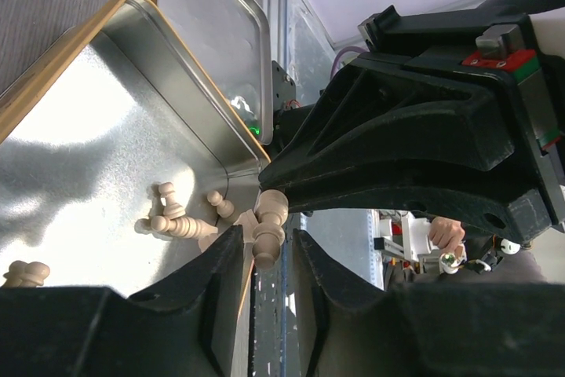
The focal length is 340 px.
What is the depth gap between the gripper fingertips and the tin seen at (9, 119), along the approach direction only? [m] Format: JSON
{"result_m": 0.028}
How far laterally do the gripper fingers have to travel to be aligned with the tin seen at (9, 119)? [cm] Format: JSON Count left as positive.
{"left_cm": 10.3}
